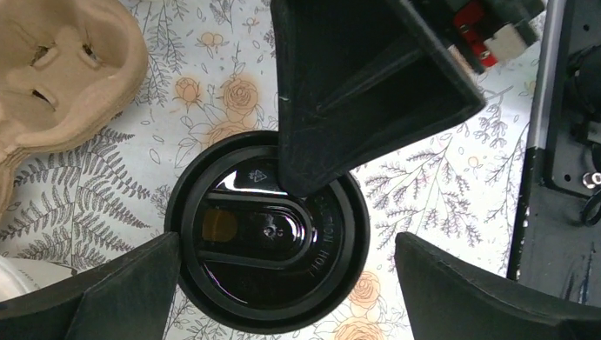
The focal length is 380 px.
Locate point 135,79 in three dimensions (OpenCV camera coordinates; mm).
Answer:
(-100, -55, 226)

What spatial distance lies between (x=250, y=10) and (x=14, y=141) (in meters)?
0.190

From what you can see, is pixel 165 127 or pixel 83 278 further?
pixel 165 127

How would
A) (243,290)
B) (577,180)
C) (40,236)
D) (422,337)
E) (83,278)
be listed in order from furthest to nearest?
1. (577,180)
2. (40,236)
3. (243,290)
4. (422,337)
5. (83,278)

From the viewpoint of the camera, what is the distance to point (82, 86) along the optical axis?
257 millimetres

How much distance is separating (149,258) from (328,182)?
6.9 centimetres

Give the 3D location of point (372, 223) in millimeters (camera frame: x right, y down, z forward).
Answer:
(56, 42, 288)

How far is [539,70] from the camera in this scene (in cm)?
33.7

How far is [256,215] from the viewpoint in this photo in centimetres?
15.4

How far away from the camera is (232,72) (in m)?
0.292

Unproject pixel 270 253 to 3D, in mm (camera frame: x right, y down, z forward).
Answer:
(-12, 34, 152)

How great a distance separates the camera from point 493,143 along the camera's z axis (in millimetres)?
318

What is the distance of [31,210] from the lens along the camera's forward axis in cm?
25.1

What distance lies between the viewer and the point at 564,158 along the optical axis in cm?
31.5

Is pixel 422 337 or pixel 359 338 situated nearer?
pixel 422 337

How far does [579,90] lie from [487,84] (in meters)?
0.074

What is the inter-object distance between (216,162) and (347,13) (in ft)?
0.263

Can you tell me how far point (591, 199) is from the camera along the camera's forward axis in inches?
11.73

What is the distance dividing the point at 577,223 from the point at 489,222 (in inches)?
3.15

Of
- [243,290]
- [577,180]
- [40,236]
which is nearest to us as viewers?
[243,290]

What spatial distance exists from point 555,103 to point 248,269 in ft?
1.036

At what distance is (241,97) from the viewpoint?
0.290m

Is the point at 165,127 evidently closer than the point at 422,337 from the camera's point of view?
No
